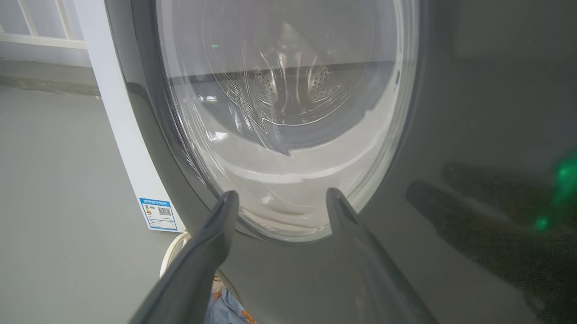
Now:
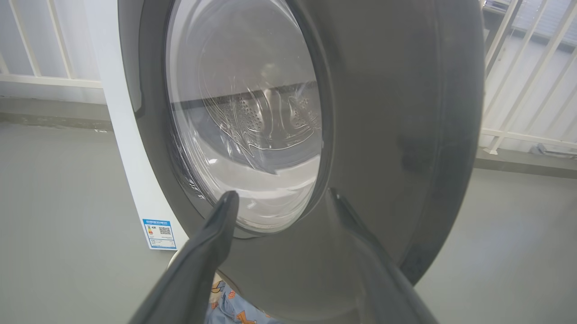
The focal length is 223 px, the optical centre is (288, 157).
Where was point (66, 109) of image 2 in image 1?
[65, 73]
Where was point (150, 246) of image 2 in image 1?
[149, 227]
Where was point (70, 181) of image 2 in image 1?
[67, 151]
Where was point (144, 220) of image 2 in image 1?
[141, 199]
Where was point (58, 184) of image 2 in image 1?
[56, 154]
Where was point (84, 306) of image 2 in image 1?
[77, 289]
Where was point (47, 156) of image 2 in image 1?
[45, 123]
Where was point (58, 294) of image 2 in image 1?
[50, 274]
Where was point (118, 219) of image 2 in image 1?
[117, 194]
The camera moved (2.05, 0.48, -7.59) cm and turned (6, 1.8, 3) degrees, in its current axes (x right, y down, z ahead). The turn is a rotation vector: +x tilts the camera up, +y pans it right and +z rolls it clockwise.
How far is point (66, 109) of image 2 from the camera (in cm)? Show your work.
Match in image 1: (65, 73)
Lens distortion: too large to triangulate
Estimated depth ≈ 106.2 cm
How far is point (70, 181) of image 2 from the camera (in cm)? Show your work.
Match in image 1: (67, 151)
Lens distortion: too large to triangulate
Estimated depth ≈ 76.2 cm
